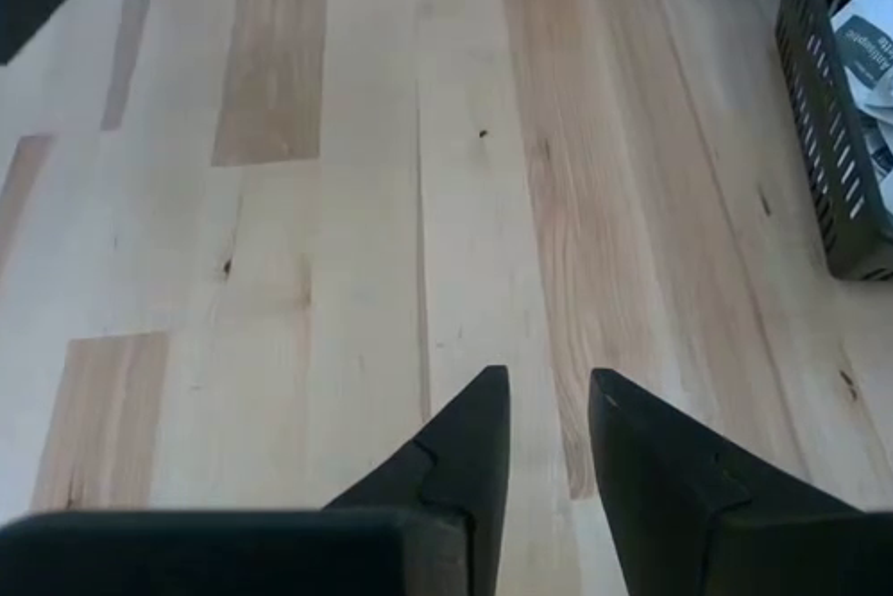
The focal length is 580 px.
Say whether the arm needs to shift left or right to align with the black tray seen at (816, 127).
right
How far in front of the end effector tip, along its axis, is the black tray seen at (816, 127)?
Roughly 12.6 cm.
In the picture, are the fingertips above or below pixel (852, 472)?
Above.
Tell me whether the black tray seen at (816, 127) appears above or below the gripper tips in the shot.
Above.
